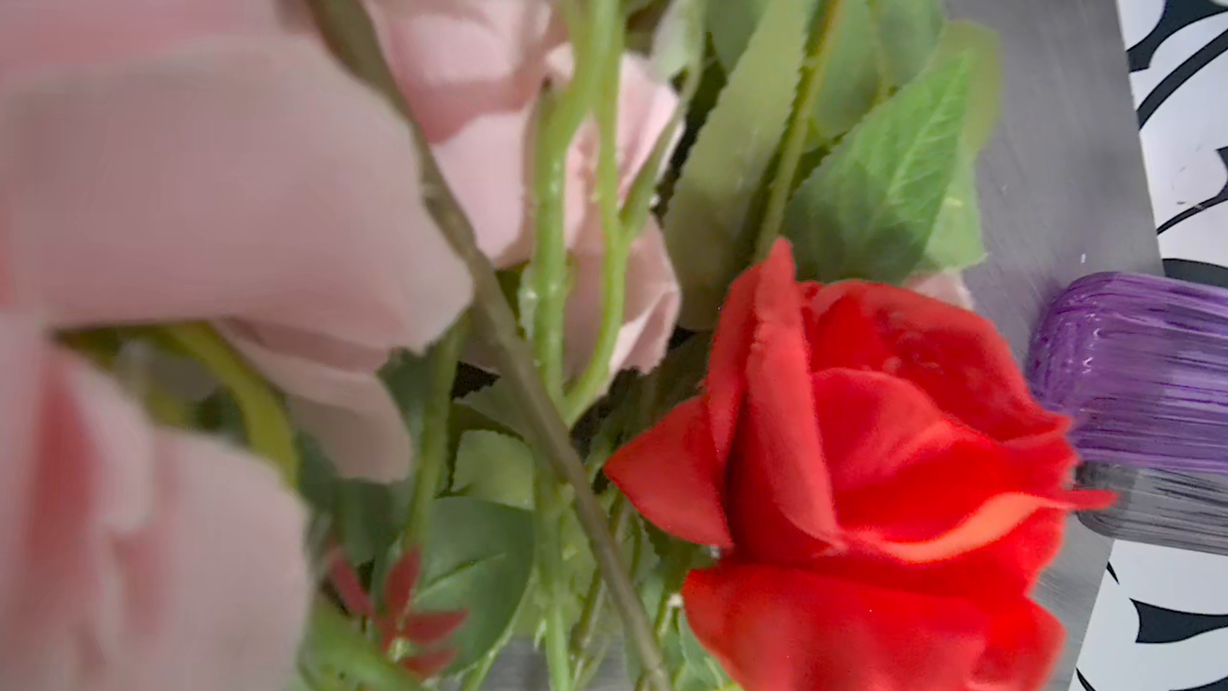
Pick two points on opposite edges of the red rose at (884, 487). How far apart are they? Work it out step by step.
True size: about 7.1 cm
Edge pixels: (707, 646), (1017, 368)
Size in pixels = sqrt((1017 - 707)^2 + (646 - 368)^2) = 416 px
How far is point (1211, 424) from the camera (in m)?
0.324
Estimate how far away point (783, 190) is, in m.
0.117
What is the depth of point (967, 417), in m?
0.104
